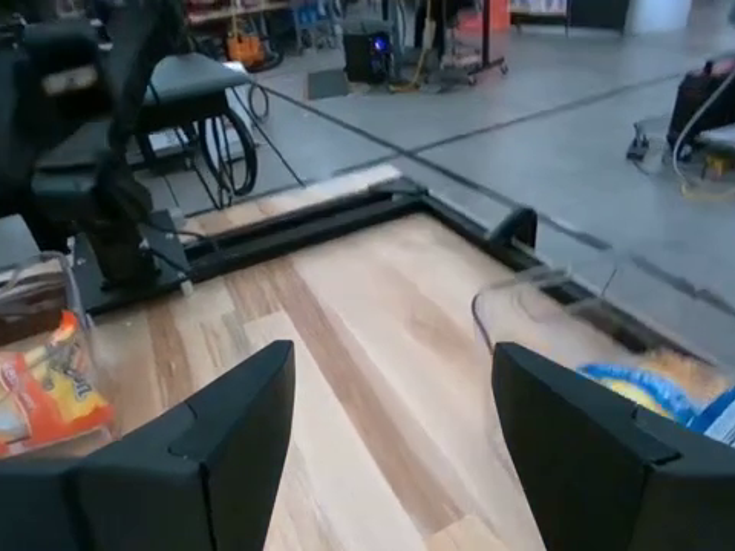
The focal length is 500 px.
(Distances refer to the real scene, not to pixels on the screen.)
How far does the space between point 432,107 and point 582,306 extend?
3821 millimetres

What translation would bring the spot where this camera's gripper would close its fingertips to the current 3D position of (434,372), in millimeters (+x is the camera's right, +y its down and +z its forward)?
(46, 59, 295)

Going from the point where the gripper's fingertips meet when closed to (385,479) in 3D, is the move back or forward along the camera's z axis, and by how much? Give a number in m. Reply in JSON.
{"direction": "forward", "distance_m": 0.215}

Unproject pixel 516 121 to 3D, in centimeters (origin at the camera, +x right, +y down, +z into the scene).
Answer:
(104.6, -108.1, 355.7)

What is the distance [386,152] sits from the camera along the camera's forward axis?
325.0 centimetres

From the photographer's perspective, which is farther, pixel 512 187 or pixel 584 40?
pixel 584 40

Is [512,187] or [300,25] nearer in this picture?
[512,187]

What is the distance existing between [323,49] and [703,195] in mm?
4301

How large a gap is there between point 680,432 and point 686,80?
3.224 meters

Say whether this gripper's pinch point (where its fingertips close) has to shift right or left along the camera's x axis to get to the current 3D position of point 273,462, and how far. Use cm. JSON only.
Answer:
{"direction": "left", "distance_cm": 2.4}

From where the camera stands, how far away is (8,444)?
335 mm

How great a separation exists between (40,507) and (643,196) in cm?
272.7

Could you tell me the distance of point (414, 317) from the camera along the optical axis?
0.467m

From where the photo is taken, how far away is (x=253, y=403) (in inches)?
2.96

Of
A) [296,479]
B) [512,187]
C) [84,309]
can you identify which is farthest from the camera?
[512,187]

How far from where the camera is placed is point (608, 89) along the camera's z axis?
3.924 meters

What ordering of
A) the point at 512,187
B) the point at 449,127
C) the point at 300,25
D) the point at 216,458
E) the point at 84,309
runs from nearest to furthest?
the point at 216,458 < the point at 84,309 < the point at 512,187 < the point at 449,127 < the point at 300,25

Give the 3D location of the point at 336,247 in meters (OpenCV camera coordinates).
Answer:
(-0.038, -0.033, 0.593)

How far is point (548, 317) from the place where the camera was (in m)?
0.446

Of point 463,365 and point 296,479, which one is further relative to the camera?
point 463,365

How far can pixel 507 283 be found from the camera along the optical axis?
0.493 meters

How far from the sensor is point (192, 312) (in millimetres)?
506

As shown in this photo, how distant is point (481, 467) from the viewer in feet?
1.069

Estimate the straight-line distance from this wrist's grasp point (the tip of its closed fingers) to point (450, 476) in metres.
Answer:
0.244

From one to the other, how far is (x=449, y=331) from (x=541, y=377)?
14.23 inches

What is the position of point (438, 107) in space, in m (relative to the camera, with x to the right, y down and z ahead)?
(0.558, -1.323, 3.979)

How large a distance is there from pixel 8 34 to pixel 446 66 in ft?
16.041
